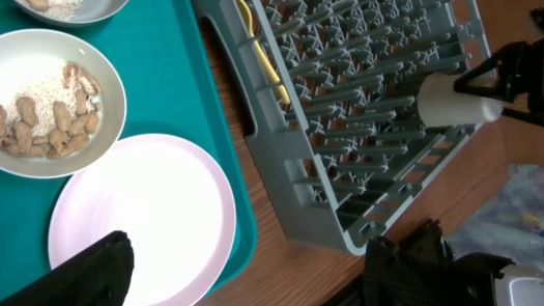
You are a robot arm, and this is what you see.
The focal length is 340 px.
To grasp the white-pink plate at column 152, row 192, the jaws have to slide left.
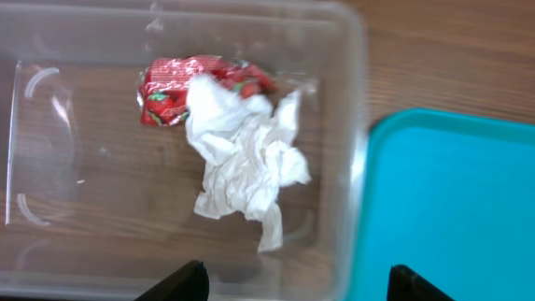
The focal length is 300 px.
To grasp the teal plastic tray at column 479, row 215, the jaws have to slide right.
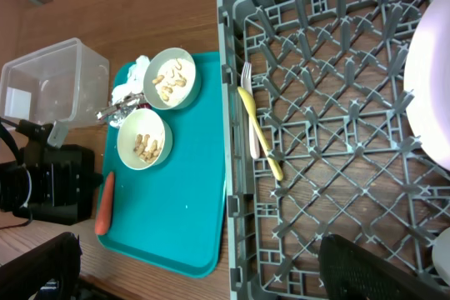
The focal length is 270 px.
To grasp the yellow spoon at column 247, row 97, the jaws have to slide right.
